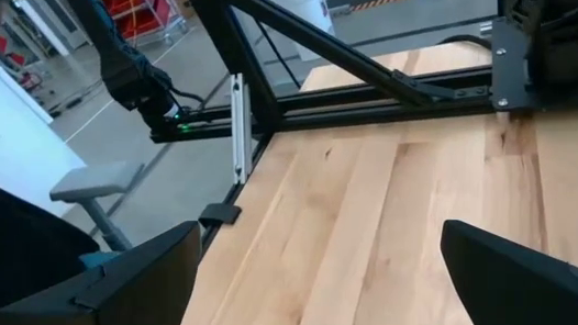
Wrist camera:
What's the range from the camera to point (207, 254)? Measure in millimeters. 415mm
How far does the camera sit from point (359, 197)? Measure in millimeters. 388mm
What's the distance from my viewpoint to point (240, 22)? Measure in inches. 17.6in
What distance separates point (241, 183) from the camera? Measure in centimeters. 49.1cm
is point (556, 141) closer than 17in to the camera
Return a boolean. true
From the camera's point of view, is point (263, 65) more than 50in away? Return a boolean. false
